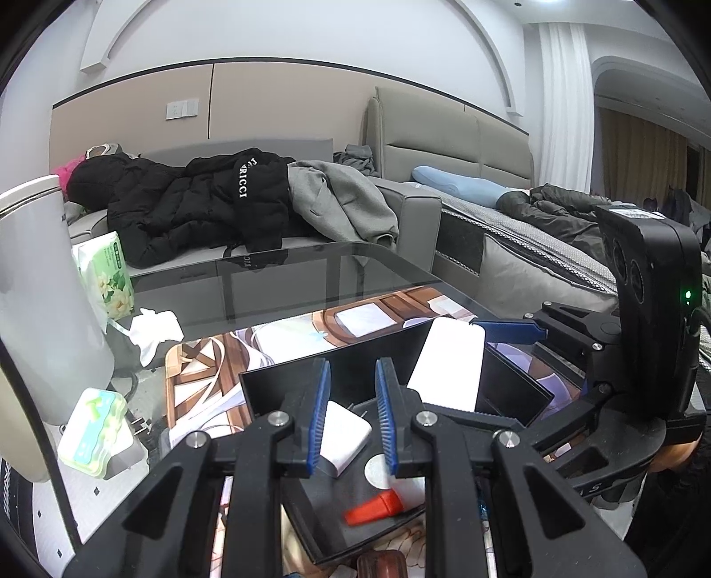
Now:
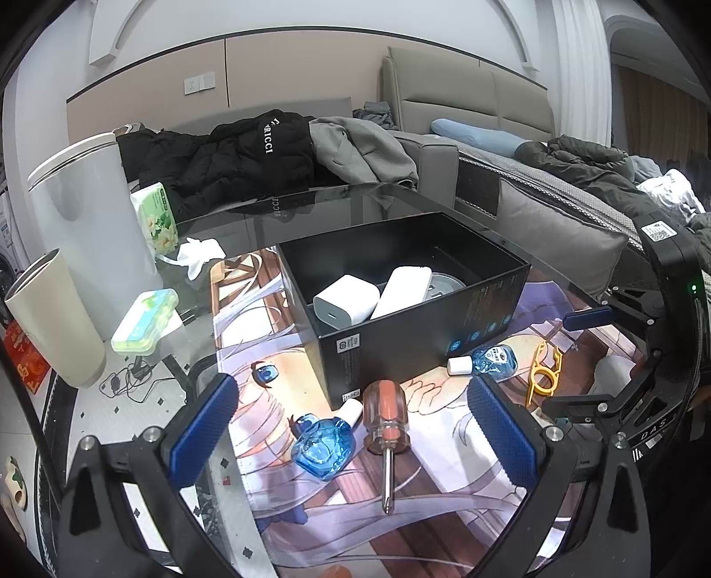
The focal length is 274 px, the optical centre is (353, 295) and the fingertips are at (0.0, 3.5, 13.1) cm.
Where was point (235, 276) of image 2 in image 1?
[193, 371]
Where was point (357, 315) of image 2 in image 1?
[342, 458]
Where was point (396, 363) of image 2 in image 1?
[391, 531]
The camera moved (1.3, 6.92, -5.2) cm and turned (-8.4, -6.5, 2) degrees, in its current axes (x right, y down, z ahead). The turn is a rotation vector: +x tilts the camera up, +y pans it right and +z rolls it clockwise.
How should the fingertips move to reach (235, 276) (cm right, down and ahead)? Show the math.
Same point in image 1: (193, 371)
Lens distortion: too large to triangulate
Depth ≈ 31.3 cm
Right of the camera ≈ -14.5 cm
Down from the camera ≈ -2.3 cm
Offset = (right, down, depth) - fingertips = (-14.5, -2.3, 31.3) - (0.0, 3.5, 13.1) = (-14.5, -5.8, 18.2) cm
Would closing now pinch that exact spot? no
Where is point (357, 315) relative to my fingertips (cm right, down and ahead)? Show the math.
Same point in image 1: (342, 458)
Lens distortion: too large to triangulate
Depth ≈ 22.2 cm
Right of the camera = (x - centre x) × depth / focal length = (357 - 353) × 22.2 / 274 = 0.3 cm
Down from the camera = (y - centre y) × depth / focal length = (315 - 295) × 22.2 / 274 = 1.6 cm
Offset = (right, down, depth) - fingertips = (0.3, 1.6, 22.2) - (0.0, 3.5, 13.1) = (0.3, -1.9, 9.1) cm
Would closing now pinch that exact spot? no
